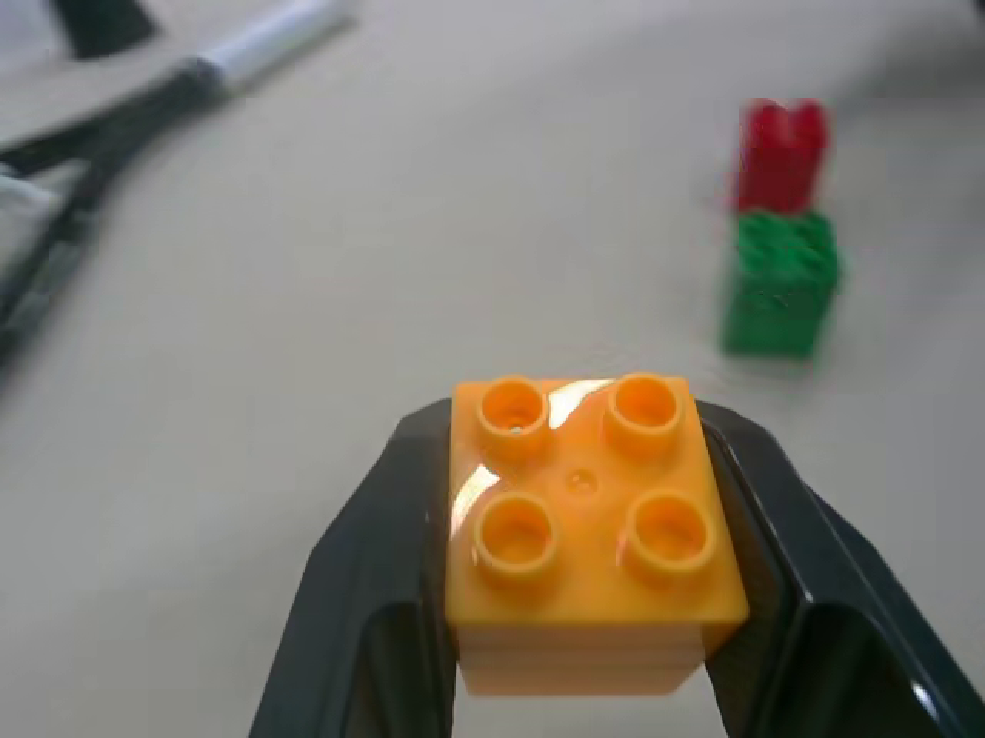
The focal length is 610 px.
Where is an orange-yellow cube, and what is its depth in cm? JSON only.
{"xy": [593, 583], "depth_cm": 6.6}
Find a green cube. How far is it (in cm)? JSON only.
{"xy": [785, 272], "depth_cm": 19.6}
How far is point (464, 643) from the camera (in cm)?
6.9
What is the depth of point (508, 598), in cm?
6.6
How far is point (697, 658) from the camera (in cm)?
7.2
